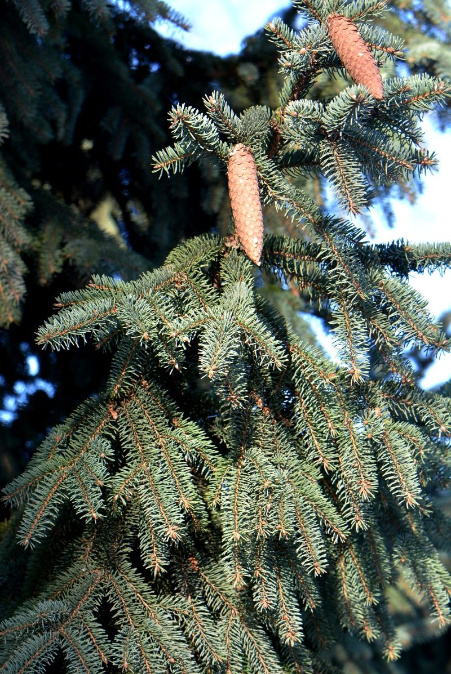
Range to the spot at pixel 173,449? Answer: 99.1 cm.
Check: the hanging pine cone at 246,201 nearer than 60 cm to camera? Answer: No.
Is the spot at pixel 293,444 less than 60 cm from the camera? Answer: No.
What's the distance to the spot at pixel 48,480 from the camera position? Answer: 96.2 cm.
The hanging pine cone at 246,201 from the spot at pixel 293,444, distance? Answer: 26.9 cm.
camera to the spot at pixel 301,366 distance pls Answer: 101.9 cm.
